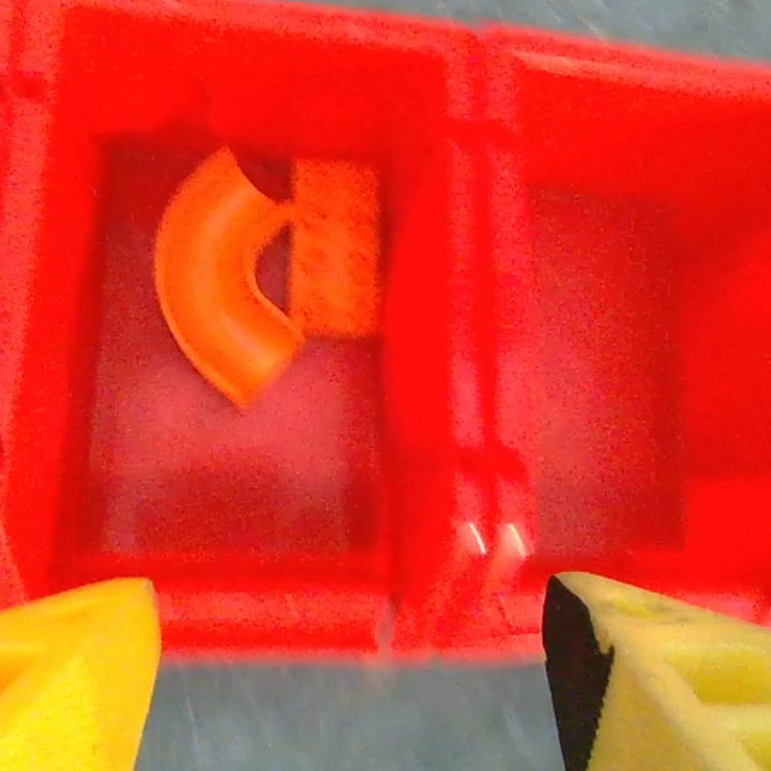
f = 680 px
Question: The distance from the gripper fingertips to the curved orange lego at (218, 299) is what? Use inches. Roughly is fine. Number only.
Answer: 6

